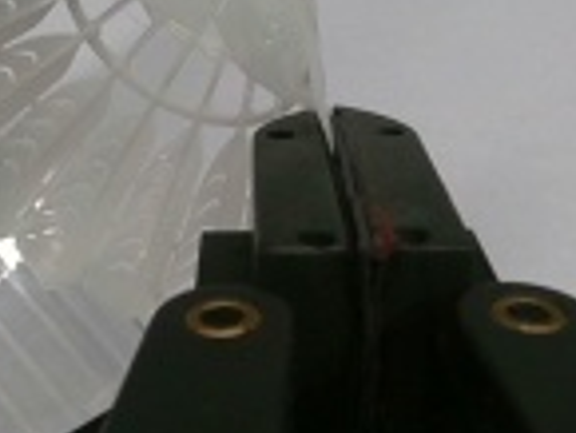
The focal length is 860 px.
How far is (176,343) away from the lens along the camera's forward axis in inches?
2.92

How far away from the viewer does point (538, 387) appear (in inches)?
2.67

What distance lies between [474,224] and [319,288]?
6.75 inches

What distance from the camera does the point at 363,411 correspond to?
0.088 meters

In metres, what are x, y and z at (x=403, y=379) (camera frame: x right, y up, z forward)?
(0.012, -0.017, 0.087)

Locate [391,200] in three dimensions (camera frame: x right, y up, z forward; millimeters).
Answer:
(12, 2, 97)

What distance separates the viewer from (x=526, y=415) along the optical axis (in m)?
0.065

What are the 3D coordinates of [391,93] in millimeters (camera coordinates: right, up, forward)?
(31, 37, 263)

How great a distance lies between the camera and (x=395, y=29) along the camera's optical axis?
0.271 meters

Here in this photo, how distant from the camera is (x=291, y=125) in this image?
0.124 m

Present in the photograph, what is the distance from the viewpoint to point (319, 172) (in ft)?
0.342

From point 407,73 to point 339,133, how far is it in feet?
0.487

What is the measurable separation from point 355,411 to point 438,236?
2.0 centimetres

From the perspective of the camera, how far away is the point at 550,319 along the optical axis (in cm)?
7.8

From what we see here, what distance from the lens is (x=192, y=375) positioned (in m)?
0.070
